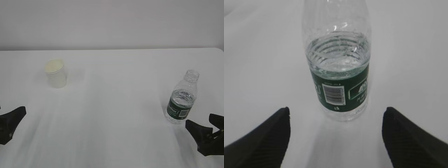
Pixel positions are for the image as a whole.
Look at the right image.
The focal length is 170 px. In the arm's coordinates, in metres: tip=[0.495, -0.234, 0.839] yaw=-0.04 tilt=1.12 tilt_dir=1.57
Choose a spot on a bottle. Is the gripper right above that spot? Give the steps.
Bottle: at (337, 94)
Spot straight below the gripper: (339, 150)
Error right in the image ≈ 0.002 m
Error up in the image ≈ 0.035 m
Image right, in the arm's axes = (cos(yaw), sin(yaw)) = (cos(-0.04), sin(-0.04)) = (0.999, -0.040)
Image up, in the arm's axes = (-sin(yaw), cos(yaw)) = (0.040, 0.999)
Move = error right × image right + error up × image up = 0.002 × (0.999, -0.040) + 0.035 × (0.040, 0.999) = (0.003, 0.035) m
Goal = tip + move = (0.495, -0.234) + (0.003, 0.035) = (0.498, -0.199) m
Distance to move = √(0.003² + 0.035²) = 0.035 m
Lined up (within 0.02 m)? 0.035 ≥ 0.02, so no
